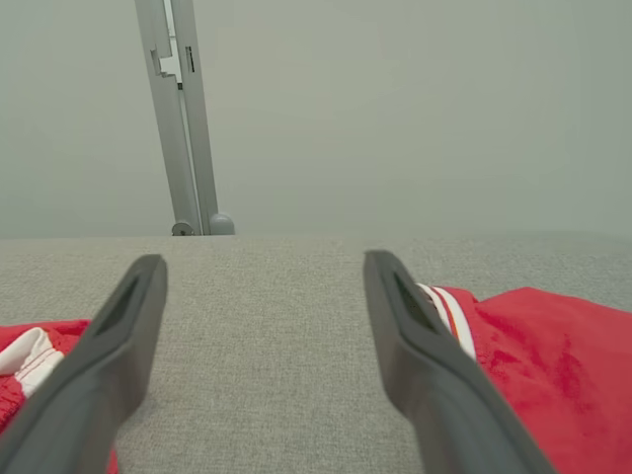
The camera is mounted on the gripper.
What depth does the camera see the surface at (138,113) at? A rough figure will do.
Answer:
~71 cm
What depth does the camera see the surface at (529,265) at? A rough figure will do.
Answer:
~42 cm
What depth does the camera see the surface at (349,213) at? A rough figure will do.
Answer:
~79 cm
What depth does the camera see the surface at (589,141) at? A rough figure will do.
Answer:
~73 cm
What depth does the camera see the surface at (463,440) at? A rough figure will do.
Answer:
~7 cm
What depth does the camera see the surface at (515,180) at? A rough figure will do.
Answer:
~76 cm
